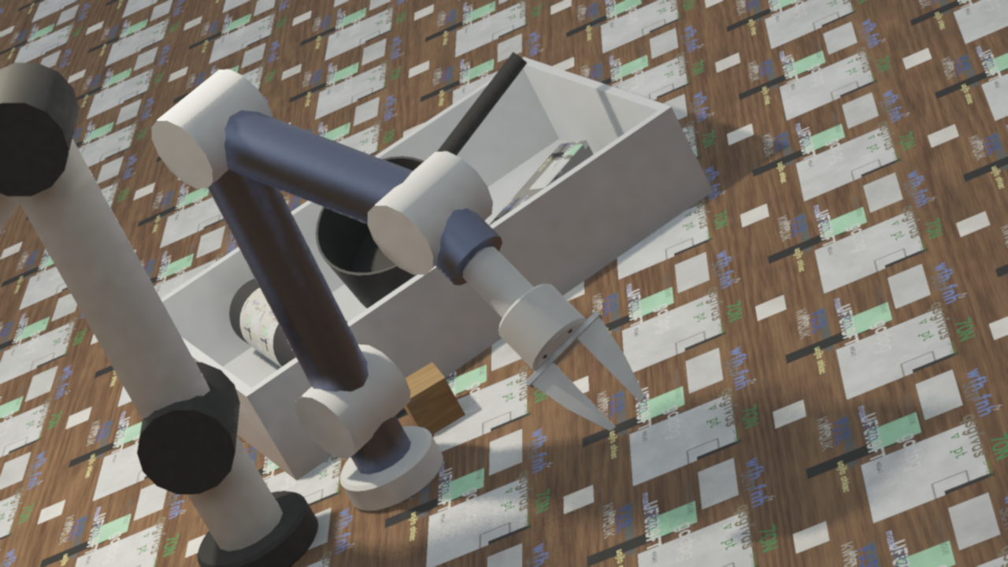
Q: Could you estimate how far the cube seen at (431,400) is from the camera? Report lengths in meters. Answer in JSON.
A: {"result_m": 3.0}
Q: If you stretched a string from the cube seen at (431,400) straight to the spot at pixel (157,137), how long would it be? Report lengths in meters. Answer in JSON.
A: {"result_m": 0.5}
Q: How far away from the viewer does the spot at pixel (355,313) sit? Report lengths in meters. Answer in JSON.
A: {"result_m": 3.4}
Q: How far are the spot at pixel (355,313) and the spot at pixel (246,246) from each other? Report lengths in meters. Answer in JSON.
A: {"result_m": 0.6}
